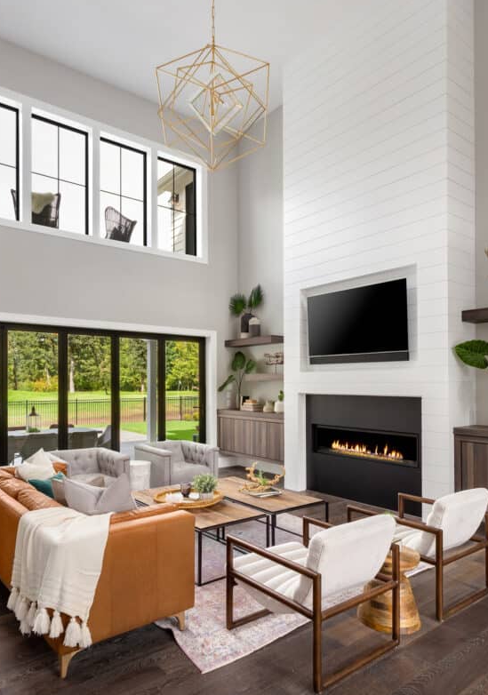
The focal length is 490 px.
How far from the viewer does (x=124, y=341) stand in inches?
284

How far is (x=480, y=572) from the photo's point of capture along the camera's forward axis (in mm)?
3708

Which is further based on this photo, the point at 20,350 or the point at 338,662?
the point at 20,350

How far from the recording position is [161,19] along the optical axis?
603 cm

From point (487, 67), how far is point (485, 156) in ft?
3.12

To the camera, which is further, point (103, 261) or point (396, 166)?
point (103, 261)

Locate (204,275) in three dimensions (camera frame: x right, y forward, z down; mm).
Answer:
(-659, 8100, -1180)

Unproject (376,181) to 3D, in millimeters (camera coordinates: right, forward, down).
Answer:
(1507, 5725, -1894)

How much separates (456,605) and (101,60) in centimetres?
741

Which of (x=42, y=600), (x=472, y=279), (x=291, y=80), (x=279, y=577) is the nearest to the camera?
(x=42, y=600)

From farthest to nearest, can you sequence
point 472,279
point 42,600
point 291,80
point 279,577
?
1. point 291,80
2. point 472,279
3. point 279,577
4. point 42,600

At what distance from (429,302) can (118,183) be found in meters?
4.86

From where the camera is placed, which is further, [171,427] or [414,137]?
[171,427]

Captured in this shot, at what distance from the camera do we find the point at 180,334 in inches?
306

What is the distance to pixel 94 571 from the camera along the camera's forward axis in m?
2.28

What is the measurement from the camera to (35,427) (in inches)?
248

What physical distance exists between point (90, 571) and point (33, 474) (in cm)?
175

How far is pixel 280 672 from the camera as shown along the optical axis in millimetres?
2406

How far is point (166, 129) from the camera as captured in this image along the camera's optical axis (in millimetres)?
7870

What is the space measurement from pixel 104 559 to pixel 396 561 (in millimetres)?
1557

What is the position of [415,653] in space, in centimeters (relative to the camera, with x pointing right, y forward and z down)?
(91, 260, 163)

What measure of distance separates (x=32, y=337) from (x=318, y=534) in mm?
5194

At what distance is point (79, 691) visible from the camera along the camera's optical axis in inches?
86.9
